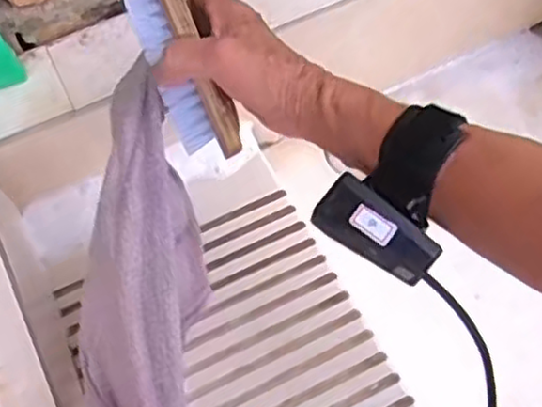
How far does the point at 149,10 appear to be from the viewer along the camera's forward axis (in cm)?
42.3

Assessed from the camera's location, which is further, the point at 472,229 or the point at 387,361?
the point at 387,361

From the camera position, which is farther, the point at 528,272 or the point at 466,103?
the point at 466,103

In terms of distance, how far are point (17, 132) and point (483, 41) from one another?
508mm

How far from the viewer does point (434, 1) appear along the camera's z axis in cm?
66.6

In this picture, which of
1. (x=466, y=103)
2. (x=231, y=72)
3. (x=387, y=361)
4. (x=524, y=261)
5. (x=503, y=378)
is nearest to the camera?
(x=524, y=261)

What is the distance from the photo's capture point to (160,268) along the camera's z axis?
0.398m

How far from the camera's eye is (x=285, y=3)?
609 millimetres

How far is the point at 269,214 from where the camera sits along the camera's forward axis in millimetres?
631

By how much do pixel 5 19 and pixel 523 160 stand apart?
1.338 ft

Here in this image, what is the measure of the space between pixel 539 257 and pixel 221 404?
0.280 m

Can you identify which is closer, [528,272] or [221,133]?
[528,272]

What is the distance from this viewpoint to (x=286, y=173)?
0.653 m

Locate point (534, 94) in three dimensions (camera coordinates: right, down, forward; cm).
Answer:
(29.5, -12.2, 77.1)

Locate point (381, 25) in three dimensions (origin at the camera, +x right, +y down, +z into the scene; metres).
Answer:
(0.105, -0.168, 0.660)

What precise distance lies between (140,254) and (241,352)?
18.4cm

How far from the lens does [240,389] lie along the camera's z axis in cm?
54.0

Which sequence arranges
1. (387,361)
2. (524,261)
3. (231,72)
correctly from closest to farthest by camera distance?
1. (524,261)
2. (231,72)
3. (387,361)

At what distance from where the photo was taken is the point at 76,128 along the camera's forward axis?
1.881 feet

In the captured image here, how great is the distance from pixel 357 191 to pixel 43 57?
322 millimetres

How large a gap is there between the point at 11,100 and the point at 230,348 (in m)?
0.262

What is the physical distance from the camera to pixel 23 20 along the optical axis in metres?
0.560

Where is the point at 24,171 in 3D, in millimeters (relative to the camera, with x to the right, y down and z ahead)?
(-203, -26, 590)
